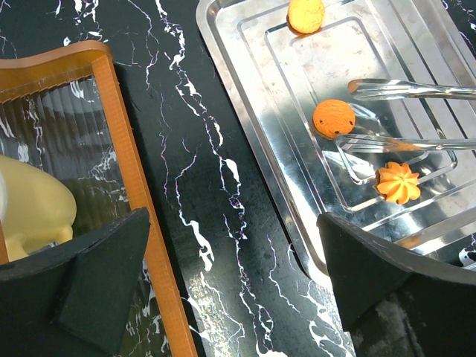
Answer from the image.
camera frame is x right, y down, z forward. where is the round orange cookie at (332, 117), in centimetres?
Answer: (9.8, -6.7, 30.2)
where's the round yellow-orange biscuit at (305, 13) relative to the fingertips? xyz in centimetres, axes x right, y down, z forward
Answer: (7.6, -20.7, 17.1)
